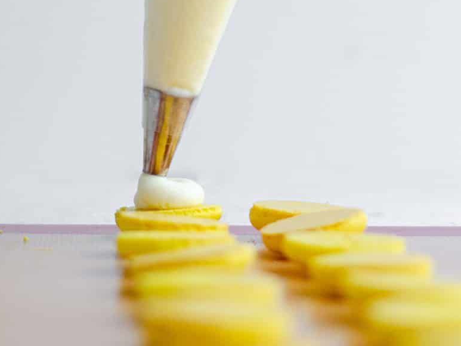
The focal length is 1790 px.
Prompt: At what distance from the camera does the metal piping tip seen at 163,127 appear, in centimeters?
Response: about 71.9 centimeters

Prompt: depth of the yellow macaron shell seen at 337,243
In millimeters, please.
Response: about 632 millimeters

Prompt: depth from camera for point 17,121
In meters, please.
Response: about 0.946 meters

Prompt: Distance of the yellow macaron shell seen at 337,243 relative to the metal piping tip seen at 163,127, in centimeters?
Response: about 11.2 centimeters

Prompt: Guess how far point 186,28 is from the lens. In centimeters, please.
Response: about 70.5 centimeters

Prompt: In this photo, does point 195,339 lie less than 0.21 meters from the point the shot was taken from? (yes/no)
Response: no

